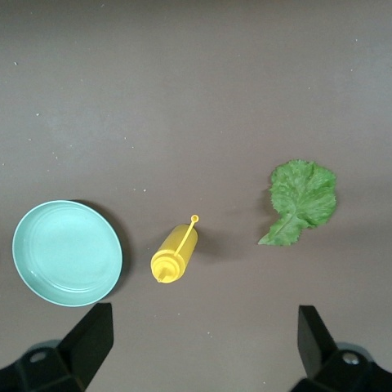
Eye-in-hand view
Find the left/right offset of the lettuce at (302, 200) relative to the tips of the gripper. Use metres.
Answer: 0.140 m to the right
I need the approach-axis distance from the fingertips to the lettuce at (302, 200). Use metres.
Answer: 0.379 m
